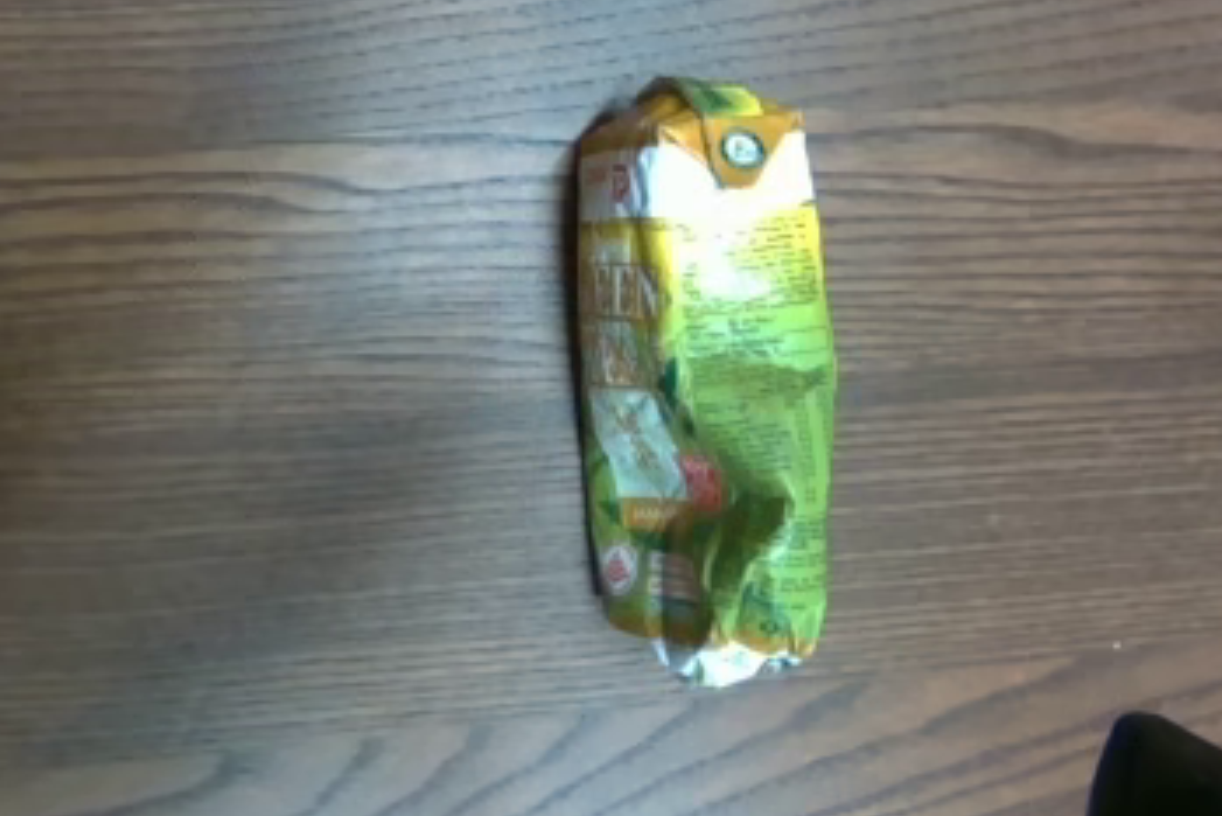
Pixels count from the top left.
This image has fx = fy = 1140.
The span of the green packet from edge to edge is 6.4 centimetres.
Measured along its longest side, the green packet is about 14.2 centimetres.
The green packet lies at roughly 25.8 centimetres from the camera.
